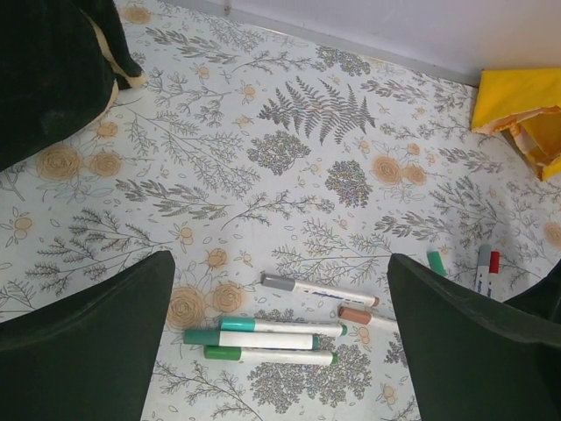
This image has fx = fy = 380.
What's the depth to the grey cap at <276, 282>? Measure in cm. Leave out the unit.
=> 36.2
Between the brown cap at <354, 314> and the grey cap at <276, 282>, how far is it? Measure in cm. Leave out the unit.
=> 8.5
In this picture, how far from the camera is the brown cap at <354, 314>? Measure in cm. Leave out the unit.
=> 37.1
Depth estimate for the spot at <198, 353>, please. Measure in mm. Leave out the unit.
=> 329
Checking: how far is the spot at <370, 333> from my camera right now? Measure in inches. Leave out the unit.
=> 14.9
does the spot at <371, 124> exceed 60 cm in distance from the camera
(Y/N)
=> N.
